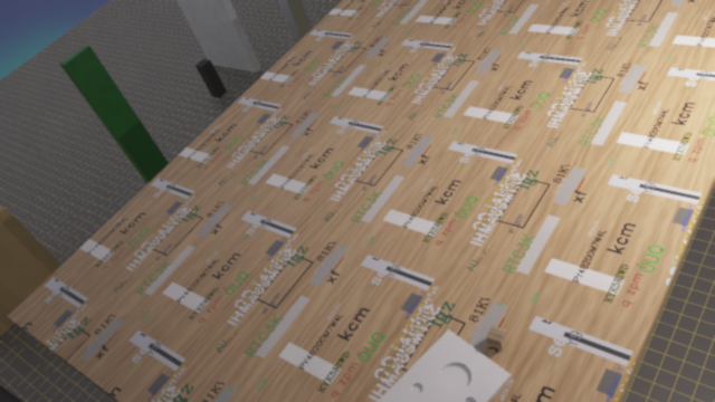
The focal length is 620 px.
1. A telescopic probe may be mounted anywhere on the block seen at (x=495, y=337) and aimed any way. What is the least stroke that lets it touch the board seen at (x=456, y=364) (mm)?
20 mm
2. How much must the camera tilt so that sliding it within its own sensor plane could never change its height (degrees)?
48 deg
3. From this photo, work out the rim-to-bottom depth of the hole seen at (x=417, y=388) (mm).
4 mm
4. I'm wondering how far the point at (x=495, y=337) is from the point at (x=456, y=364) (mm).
74 mm
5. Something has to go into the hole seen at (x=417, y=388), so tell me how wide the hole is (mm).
19 mm
